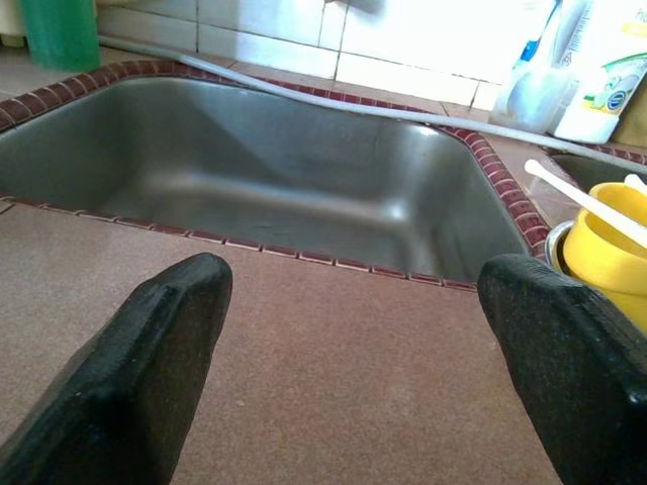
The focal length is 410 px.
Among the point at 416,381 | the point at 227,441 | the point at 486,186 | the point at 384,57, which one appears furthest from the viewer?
the point at 384,57

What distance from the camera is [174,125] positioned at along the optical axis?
1.675 feet

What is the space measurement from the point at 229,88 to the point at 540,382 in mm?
498

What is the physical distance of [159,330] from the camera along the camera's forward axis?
0.06 meters

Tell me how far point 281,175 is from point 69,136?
251mm

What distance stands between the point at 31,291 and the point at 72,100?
0.927 ft

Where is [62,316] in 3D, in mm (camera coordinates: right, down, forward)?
(-104, 31, 160)

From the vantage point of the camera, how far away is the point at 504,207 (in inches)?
13.60

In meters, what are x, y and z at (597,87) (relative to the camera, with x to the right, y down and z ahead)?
(0.319, -0.178, 0.475)

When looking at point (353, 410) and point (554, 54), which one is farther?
point (554, 54)

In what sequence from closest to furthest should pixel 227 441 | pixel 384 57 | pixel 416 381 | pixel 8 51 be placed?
pixel 227 441, pixel 416 381, pixel 8 51, pixel 384 57

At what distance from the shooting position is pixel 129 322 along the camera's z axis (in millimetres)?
64

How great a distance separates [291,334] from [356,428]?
1.85 inches

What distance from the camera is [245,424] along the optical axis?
137 millimetres

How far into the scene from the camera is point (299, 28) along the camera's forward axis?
1.768 feet

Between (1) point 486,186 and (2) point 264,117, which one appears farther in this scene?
(2) point 264,117

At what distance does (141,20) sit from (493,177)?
0.50m

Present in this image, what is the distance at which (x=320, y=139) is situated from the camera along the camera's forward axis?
0.52 meters

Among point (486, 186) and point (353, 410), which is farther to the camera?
point (486, 186)

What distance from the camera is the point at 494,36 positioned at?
1.725ft

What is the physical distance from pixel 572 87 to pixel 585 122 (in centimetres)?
5.6

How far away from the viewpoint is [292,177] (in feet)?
1.81

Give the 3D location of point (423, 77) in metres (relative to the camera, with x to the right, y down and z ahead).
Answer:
(0.134, -0.223, 0.558)
